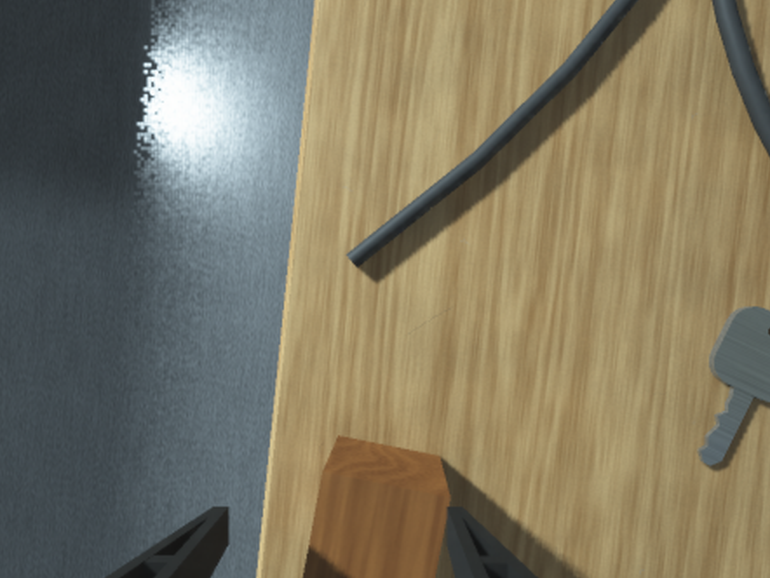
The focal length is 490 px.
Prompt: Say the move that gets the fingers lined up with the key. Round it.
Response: right 5 inches, up 1 inch

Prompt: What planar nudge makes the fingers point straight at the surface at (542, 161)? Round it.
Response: right 3 inches, up 4 inches

